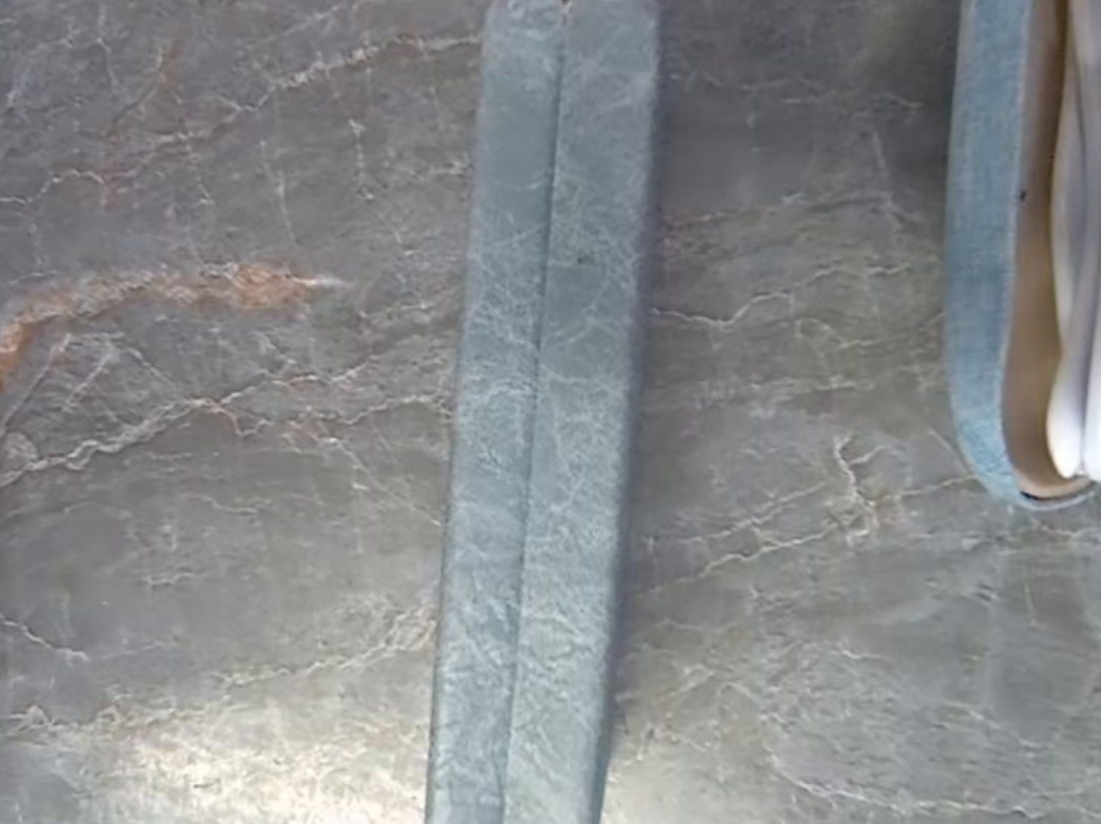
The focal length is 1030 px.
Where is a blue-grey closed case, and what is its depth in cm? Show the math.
Location: (538, 442)
Opposite edges: (452, 442), (631, 456)
Apparent size = sqrt((631 - 452)^2 + (456 - 442)^2) = 180 px
Real size: about 3.3 cm
Distance from the camera = focal length * real size / apparent size = 1030 * 3.3 / 180 = 18.9 cm
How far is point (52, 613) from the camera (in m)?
0.285
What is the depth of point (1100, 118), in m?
0.195
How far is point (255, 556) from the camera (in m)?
0.272
